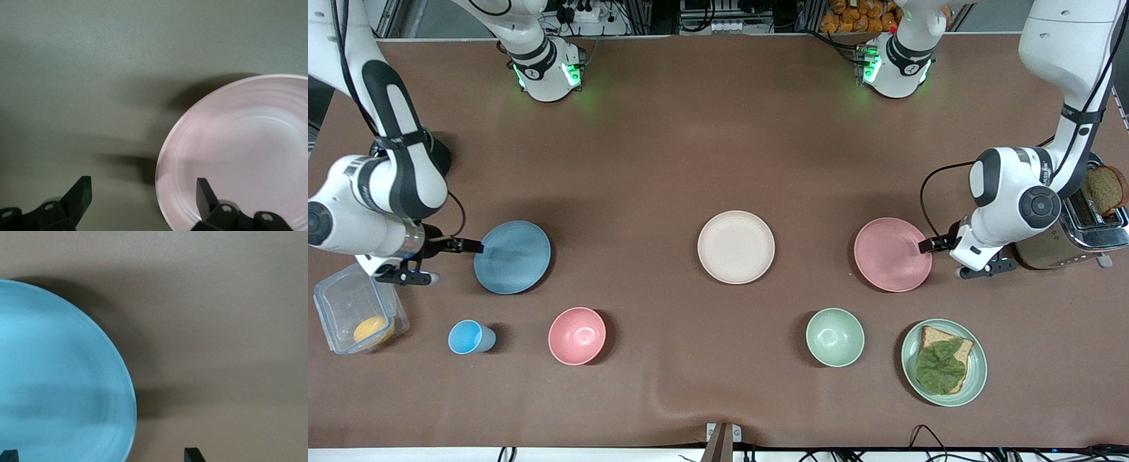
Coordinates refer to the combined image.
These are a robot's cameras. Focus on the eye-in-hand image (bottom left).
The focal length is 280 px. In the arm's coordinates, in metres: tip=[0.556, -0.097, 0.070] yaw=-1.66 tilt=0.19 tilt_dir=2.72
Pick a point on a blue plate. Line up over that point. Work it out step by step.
Blue plate: at (11, 391)
Going straight down, the gripper lands at: (112, 400)
Gap right in the picture ≈ -0.085 m
Gap up in the picture ≈ 0.004 m
Picture right, in the arm's axes = (cos(yaw), sin(yaw)) = (cos(-1.66), sin(-1.66)) = (-0.089, -0.996)
Picture up, in the arm's axes = (-sin(yaw), cos(yaw)) = (0.996, -0.089)
Move = gap right × picture right + gap up × picture up = -0.085 × (-0.089, -0.996) + 0.004 × (0.996, -0.089) = (0.012, 0.084) m
New position = tip + move = (0.556, -0.097) + (0.012, 0.084) = (0.568, -0.013) m
Length of the move = √(0.012² + 0.084²) = 0.085 m
Already lined up (within 0.02 m)? 0.085 ≥ 0.02, so no
